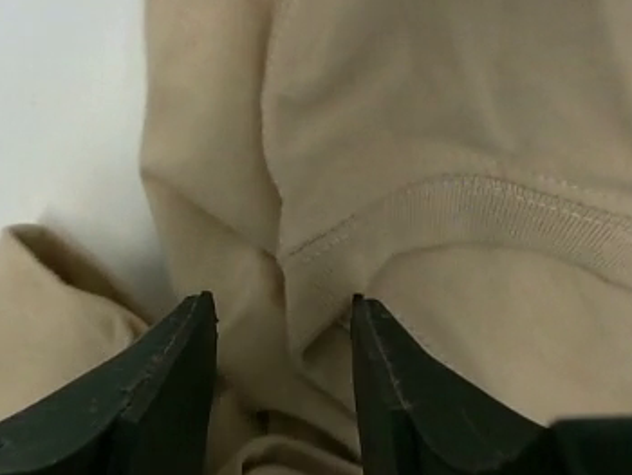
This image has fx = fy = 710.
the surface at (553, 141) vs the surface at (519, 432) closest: The surface at (519, 432)
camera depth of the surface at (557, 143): 15.9 centimetres
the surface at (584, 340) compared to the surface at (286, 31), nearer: The surface at (286, 31)
